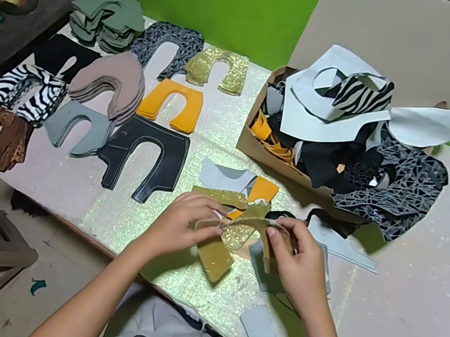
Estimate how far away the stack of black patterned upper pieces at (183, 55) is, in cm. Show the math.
Edge pixels: (196, 31), (158, 80)
Actual size ≈ 17.8 cm
Size in pixels = √((196 − 158)² + (80 − 31)²) = 62 px
Focal length ≈ 250 px
Depth = focal length × actual size ÷ size in pixels = 250 × 17.8 ÷ 62 = 71.8 cm
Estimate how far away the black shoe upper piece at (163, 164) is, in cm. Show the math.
Edge pixels: (98, 150), (176, 183)
Actual size ≈ 19.5 cm
Size in pixels = √((176 − 98)² + (183 − 150)²) = 85 px
Depth = focal length × actual size ÷ size in pixels = 250 × 19.5 ÷ 85 = 57.4 cm
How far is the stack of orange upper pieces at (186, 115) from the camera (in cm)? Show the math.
Edge pixels: (143, 99), (197, 120)
Actual size ≈ 14.9 cm
Size in pixels = √((197 − 143)² + (120 − 99)²) = 58 px
Depth = focal length × actual size ÷ size in pixels = 250 × 14.9 ÷ 58 = 64.2 cm
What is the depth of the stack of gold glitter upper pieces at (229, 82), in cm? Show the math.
Edge pixels: (185, 64), (245, 80)
Actual size ≈ 16.8 cm
Size in pixels = √((245 − 185)² + (80 − 64)²) = 62 px
Depth = focal length × actual size ÷ size in pixels = 250 × 16.8 ÷ 62 = 67.7 cm
